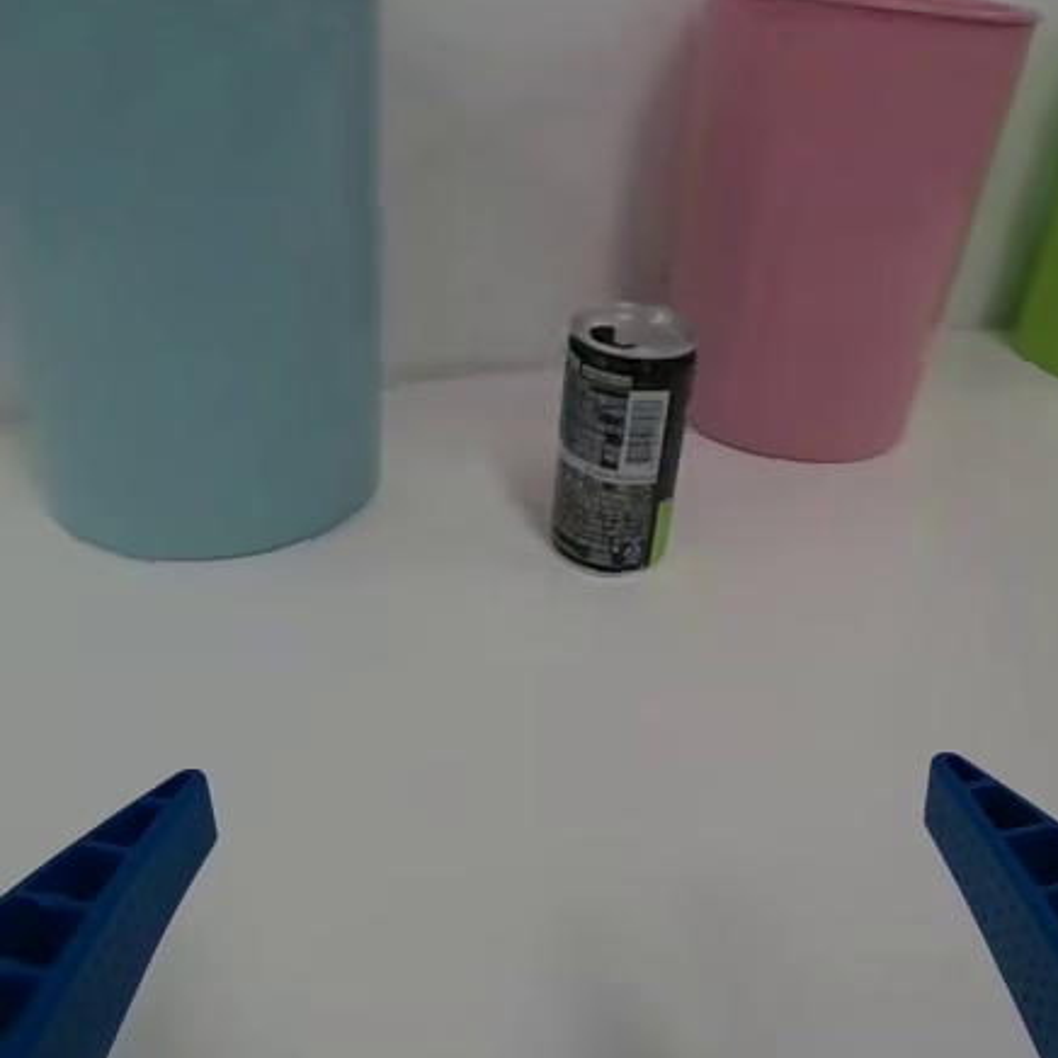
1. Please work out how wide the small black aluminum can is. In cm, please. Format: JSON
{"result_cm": 5.0}
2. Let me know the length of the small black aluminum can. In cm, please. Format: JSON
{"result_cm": 11.3}
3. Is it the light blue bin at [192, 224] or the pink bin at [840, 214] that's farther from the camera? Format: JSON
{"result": "pink bin"}
